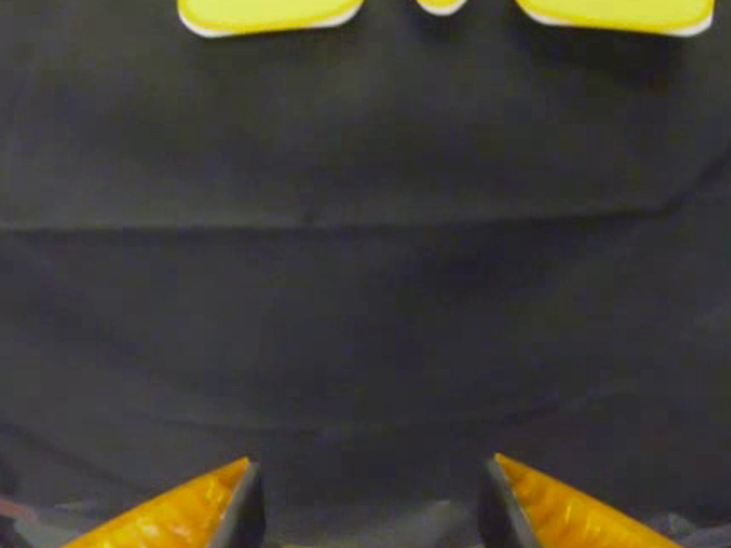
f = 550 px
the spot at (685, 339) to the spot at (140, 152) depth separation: 0.130 metres.
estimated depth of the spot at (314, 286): 0.437 metres.
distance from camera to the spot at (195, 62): 0.324 metres.
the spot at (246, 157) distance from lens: 0.369 metres.
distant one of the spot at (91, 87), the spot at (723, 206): The spot at (723, 206).
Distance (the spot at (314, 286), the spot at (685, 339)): 0.379 metres.
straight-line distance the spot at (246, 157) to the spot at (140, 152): 0.079 metres.
